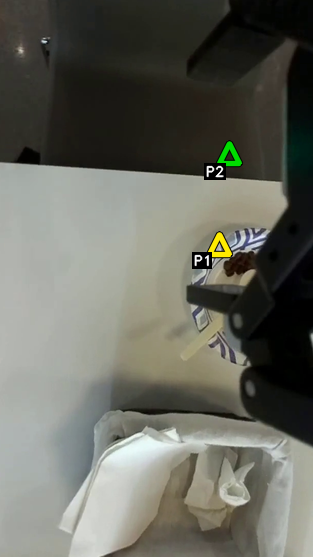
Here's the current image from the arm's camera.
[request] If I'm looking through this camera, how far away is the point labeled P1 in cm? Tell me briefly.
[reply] Estimated at 40.8 cm.
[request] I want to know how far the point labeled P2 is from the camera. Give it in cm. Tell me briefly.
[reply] Looks like 90.8 cm.
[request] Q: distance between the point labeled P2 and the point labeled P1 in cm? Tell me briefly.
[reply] Roughly 58.0 cm.
